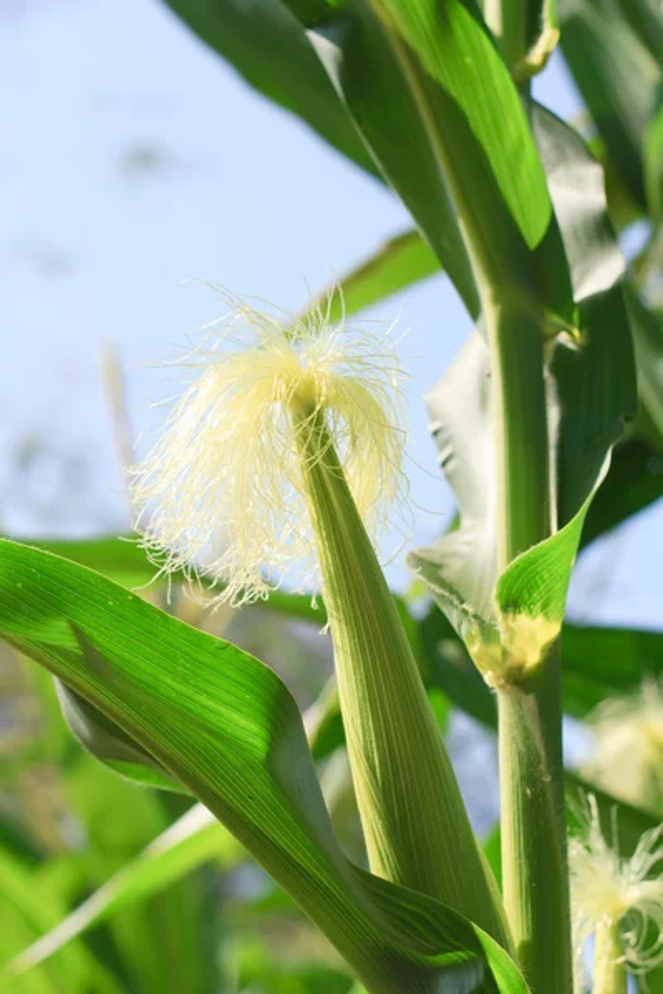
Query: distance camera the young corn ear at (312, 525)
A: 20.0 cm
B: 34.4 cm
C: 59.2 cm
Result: C
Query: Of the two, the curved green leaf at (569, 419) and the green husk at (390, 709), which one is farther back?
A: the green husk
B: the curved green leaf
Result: B
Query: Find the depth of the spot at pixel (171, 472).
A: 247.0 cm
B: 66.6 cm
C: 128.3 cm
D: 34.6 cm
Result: B
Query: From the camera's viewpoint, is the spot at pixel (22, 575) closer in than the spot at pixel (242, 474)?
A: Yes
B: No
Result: A
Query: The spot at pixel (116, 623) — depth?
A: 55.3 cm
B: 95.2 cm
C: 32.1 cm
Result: A
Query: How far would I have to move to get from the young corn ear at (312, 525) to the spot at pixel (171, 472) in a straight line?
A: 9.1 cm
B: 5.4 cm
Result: A
